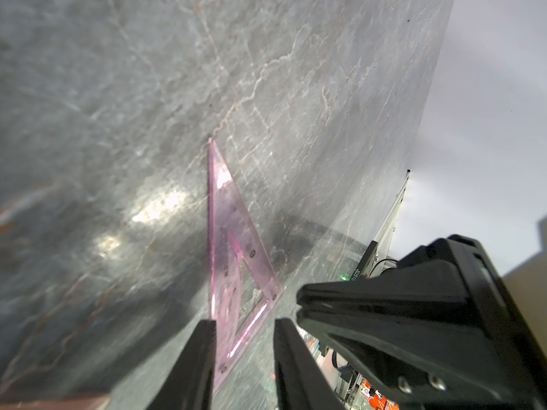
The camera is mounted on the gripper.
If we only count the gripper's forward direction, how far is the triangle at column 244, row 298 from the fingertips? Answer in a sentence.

Moving straight along its axis, the tool tip reaches the level of the triangle at column 244, row 298 after 2.9 cm.

